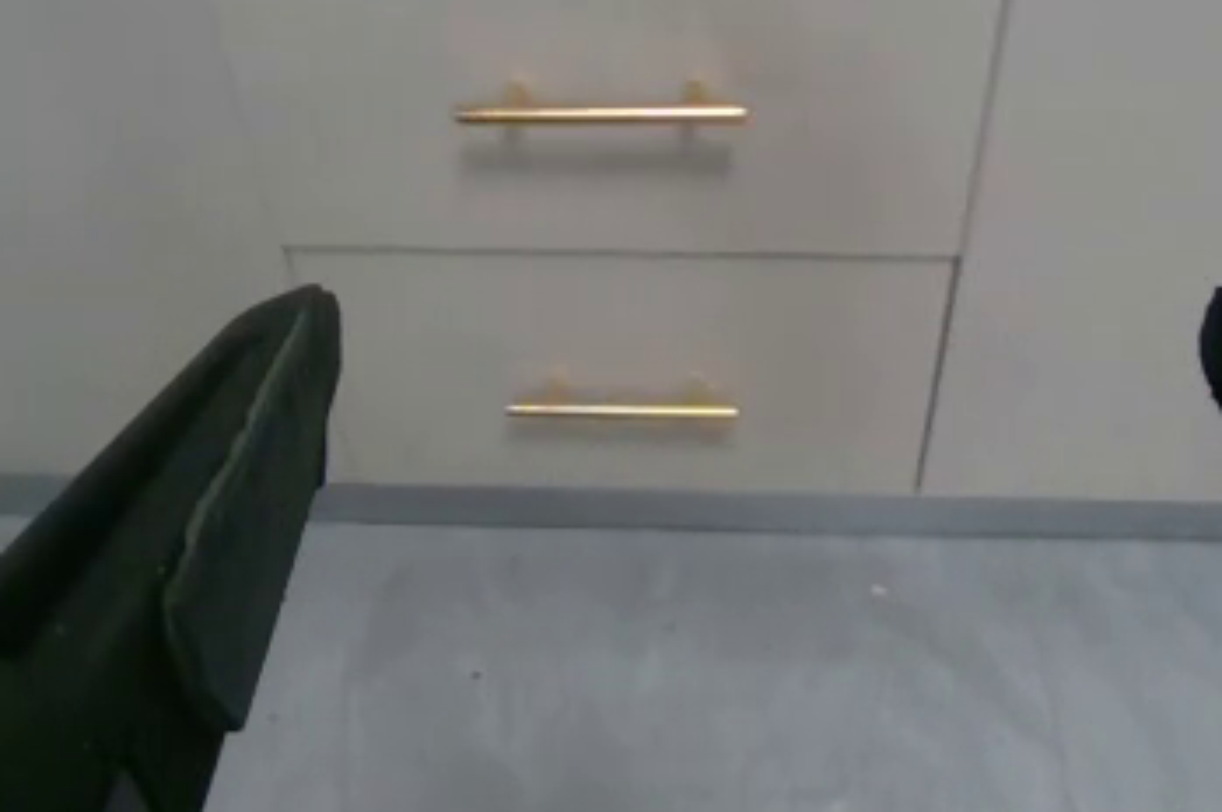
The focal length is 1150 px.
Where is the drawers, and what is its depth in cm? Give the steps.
Pixel: (600, 68)
Edges: (239, 68), (982, 68)
Apparent span = 982 - 239 = 743 px
Physical span ≈ 40.1 cm
Distance = focal length * physical span / apparent span = 1150 * 40.1 / 743 = 62.1 cm
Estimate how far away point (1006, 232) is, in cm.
68.8
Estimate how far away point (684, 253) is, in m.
0.71
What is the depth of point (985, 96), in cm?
62.1
